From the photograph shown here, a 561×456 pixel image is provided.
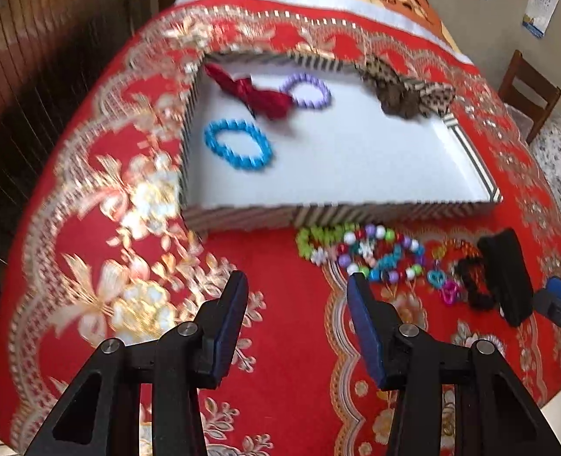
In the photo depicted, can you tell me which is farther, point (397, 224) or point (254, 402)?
point (397, 224)

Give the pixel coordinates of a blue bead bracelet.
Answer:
(238,145)

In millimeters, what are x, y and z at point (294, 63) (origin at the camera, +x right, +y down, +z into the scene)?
(15, -208, 294)

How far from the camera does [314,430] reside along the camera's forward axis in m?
0.146

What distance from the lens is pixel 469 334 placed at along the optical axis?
19.0 cm

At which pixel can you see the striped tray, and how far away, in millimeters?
[255,216], 184 millimeters

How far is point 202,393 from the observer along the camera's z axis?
5.85 inches

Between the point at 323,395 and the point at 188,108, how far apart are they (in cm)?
25.5

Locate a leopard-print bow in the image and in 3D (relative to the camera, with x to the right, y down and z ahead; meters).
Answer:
[404,94], at (0.163, -0.177, 0.298)

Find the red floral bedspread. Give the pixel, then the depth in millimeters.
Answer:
[291,366], 166 millimeters

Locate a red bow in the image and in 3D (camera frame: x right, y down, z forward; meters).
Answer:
(263, 94), at (-0.017, -0.121, 0.223)

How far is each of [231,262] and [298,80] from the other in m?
0.245

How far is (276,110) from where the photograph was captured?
23.4cm

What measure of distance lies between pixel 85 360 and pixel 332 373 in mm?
180

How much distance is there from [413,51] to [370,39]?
0.109 metres

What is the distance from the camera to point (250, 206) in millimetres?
170

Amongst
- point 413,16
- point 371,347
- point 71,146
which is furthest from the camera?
point 413,16

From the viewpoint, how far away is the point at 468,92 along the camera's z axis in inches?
16.89

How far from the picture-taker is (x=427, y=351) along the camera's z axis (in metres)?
0.065

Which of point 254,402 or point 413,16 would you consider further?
point 413,16

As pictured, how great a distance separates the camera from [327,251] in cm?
20.4

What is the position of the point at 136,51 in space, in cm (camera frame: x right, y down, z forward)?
(-23.3, -27.3, 31.0)

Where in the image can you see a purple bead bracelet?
[306, 89]
